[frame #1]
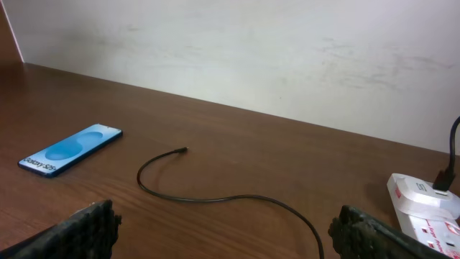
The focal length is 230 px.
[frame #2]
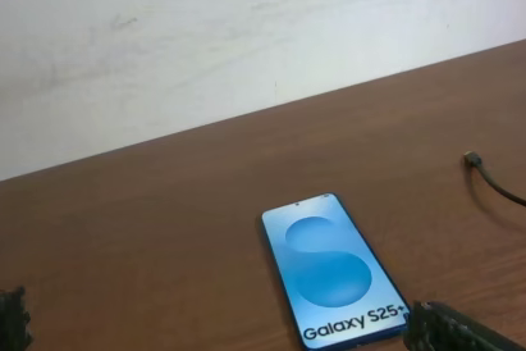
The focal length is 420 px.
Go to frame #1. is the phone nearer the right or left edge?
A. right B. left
B. left
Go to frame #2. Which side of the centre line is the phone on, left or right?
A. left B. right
B. right
